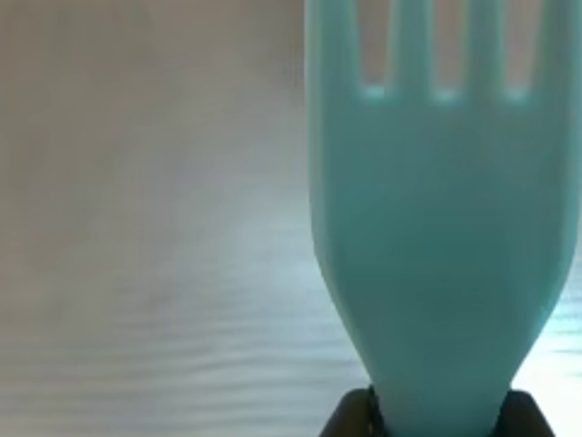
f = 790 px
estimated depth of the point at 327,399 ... 271 mm.
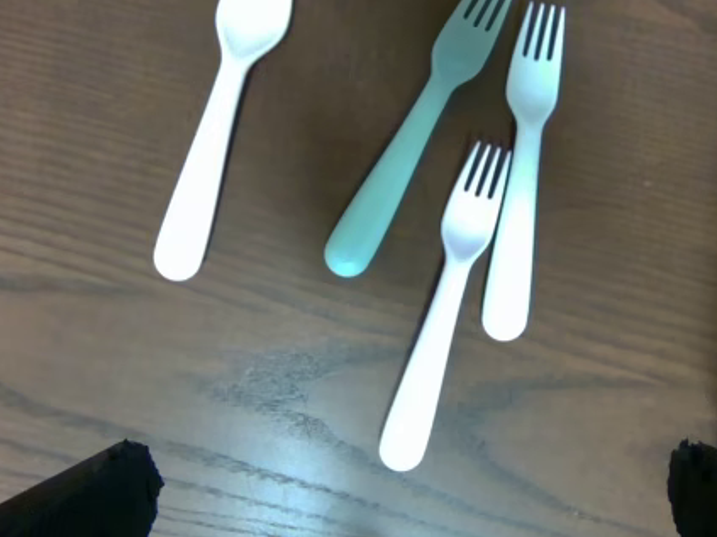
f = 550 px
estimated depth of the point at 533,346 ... 266 mm.
